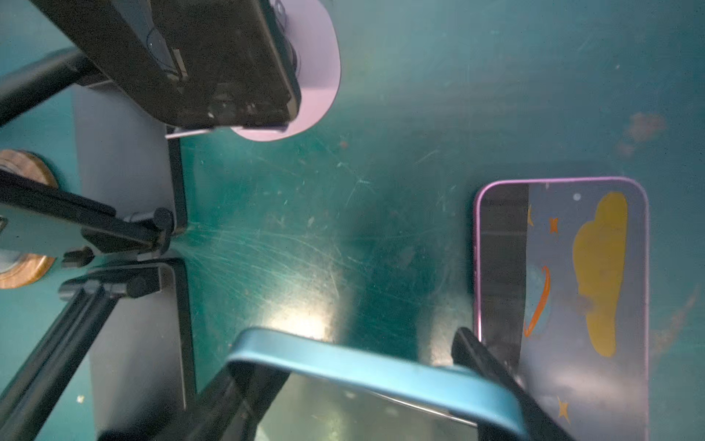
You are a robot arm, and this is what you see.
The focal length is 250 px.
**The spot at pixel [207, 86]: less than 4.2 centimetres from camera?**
No.

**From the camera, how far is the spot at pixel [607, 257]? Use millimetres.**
Around 117 millimetres.

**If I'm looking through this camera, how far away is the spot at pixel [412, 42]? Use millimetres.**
Around 135 millimetres.

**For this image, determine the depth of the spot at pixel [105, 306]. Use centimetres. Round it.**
Around 14 centimetres.

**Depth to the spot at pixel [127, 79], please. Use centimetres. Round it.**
Around 9 centimetres.

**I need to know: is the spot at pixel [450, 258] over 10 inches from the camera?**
No.

